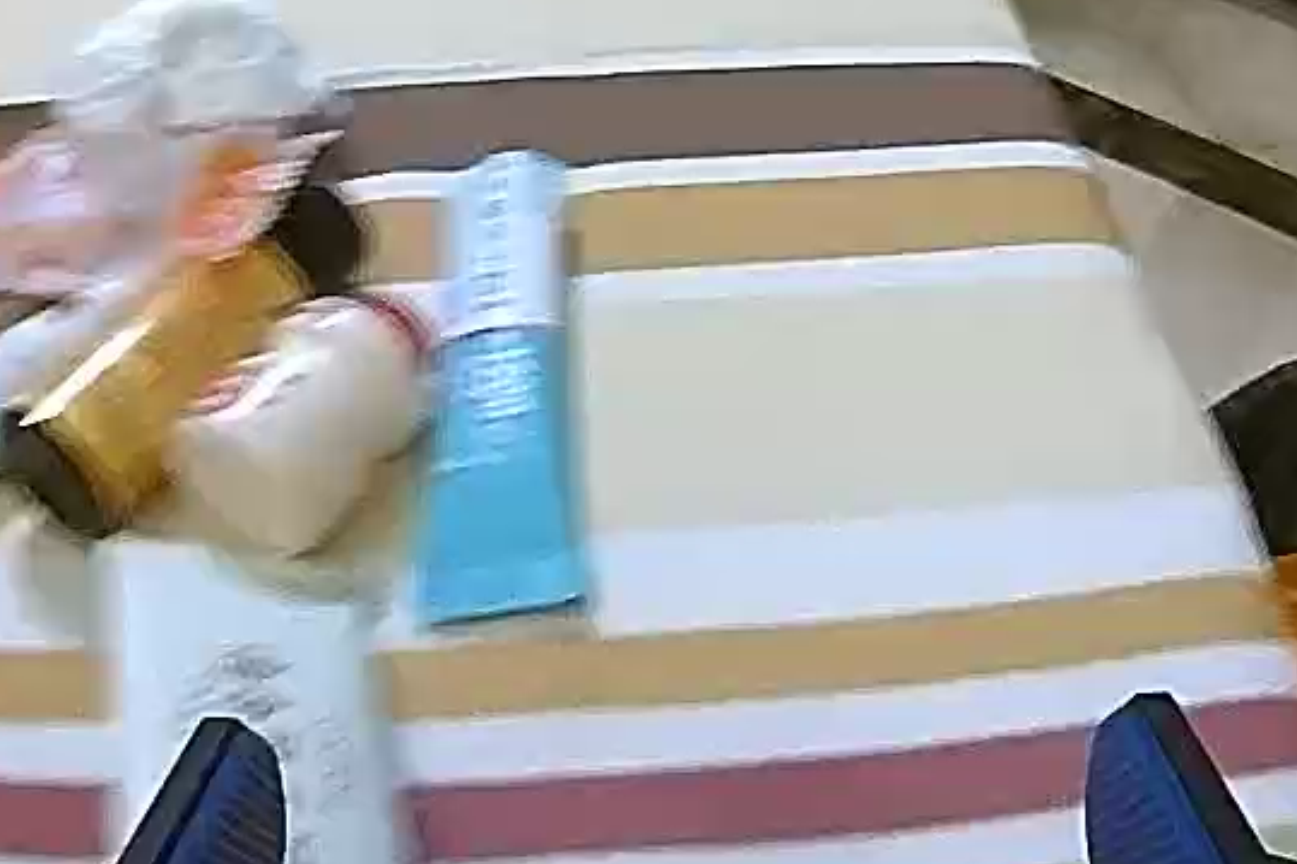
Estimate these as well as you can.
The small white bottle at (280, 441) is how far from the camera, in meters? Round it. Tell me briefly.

The camera sees the small white bottle at (280, 441) at a depth of 0.19 m.

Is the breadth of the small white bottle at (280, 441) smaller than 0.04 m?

Yes.

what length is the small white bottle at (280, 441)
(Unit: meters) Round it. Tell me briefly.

The maximum extent of the small white bottle at (280, 441) is roughly 0.04 m.

